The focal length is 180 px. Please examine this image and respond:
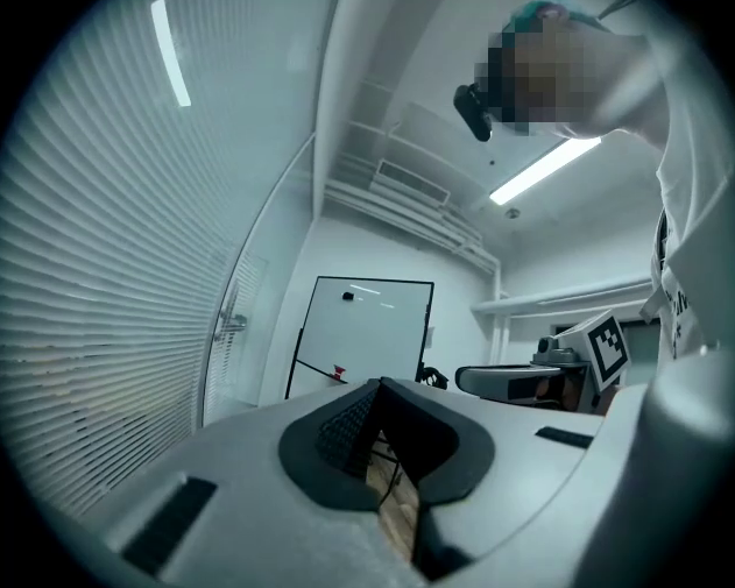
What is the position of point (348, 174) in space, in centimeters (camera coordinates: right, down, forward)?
(-26.0, -162.1, 209.5)

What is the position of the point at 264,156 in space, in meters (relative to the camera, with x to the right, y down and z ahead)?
(-0.438, -0.580, 0.572)

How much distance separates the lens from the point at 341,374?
1.36 m

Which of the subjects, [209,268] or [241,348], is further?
[241,348]

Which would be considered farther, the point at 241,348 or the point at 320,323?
the point at 320,323

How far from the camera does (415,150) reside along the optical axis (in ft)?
5.65

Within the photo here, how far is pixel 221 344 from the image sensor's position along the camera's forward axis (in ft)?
2.27

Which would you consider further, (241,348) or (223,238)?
(241,348)

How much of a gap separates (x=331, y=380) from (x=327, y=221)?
2.02m

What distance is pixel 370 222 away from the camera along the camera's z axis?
8.067 feet

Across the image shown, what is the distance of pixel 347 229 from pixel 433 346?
2.10 metres

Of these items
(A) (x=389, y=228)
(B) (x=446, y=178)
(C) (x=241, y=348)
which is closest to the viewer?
(C) (x=241, y=348)

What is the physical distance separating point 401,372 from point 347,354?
46.8cm

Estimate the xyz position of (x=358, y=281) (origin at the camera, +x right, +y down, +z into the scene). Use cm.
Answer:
(-8.5, -11.7, 159.1)

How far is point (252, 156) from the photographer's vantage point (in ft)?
1.63

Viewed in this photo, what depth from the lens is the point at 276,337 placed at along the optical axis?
1.80 meters

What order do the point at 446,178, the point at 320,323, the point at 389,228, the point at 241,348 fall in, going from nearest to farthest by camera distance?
the point at 241,348
the point at 320,323
the point at 446,178
the point at 389,228

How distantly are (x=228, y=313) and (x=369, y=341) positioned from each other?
38.16 inches

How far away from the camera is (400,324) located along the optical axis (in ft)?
4.21

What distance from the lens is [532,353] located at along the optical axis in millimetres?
1988

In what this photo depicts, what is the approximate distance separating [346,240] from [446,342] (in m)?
2.15

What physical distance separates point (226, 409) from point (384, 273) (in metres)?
2.18

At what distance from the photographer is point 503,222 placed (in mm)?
2292
